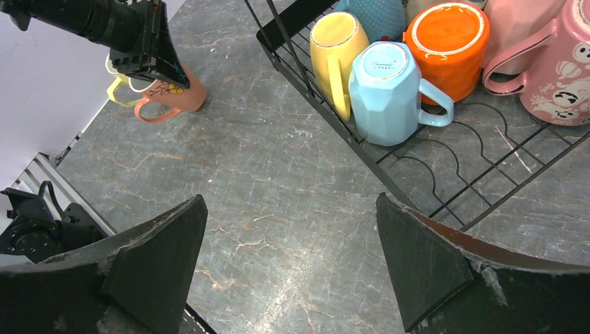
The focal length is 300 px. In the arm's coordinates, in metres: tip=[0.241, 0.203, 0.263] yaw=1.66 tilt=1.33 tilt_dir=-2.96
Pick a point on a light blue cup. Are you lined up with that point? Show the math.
Light blue cup: at (387, 83)
Going straight down, the gripper lands at: (360, 263)
Gap right in the image ≈ 0.058 m
Gap up in the image ≈ 0.148 m
Image right, in the arm's axes = (cos(yaw), sin(yaw)) = (cos(1.66), sin(1.66)) = (-0.089, 0.996)
Image up, in the arm's axes = (-sin(yaw), cos(yaw)) = (-0.996, -0.089)
Move = gap right · image right + gap up · image up = 0.058 · (-0.089, 0.996) + 0.148 · (-0.996, -0.089) = (-0.153, 0.045) m
New position = tip + move = (0.241, 0.203) + (-0.153, 0.045) = (0.088, 0.248) m
Distance to move = √((-0.153)² + 0.045²) = 0.159 m
Lined up (within 0.02 m)? 0.159 ≥ 0.02, so no
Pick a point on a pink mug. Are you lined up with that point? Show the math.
Pink mug: at (552, 85)
Going straight down, the gripper lands at: (360, 263)
Gap right in the image ≈ 0.210 m
Gap up in the image ≈ 0.147 m
Image right, in the arm's axes = (cos(yaw), sin(yaw)) = (cos(1.66), sin(1.66)) = (-0.089, 0.996)
Image up, in the arm's axes = (-sin(yaw), cos(yaw)) = (-0.996, -0.089)
Move = gap right · image right + gap up · image up = 0.210 · (-0.089, 0.996) + 0.147 · (-0.996, -0.089) = (-0.165, 0.196) m
New position = tip + move = (0.241, 0.203) + (-0.165, 0.196) = (0.076, 0.399) m
Distance to move = √((-0.165)² + 0.196²) = 0.256 m
Lined up (within 0.02 m)? 0.256 ≥ 0.02, so no
